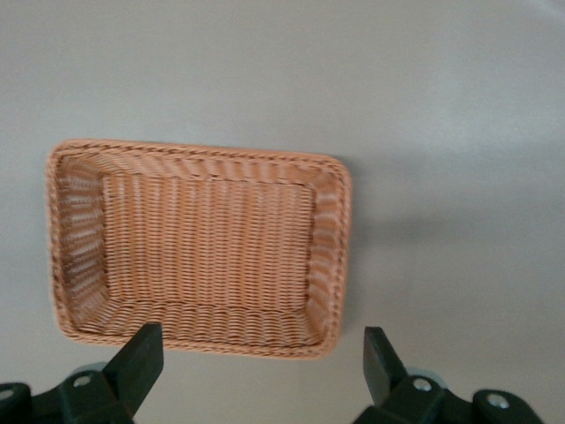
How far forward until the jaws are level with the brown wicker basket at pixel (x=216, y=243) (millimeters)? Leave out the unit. 288
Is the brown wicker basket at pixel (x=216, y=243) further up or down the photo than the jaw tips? up
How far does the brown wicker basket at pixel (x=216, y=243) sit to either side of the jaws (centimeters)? left: 8.0
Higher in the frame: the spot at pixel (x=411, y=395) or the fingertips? the fingertips
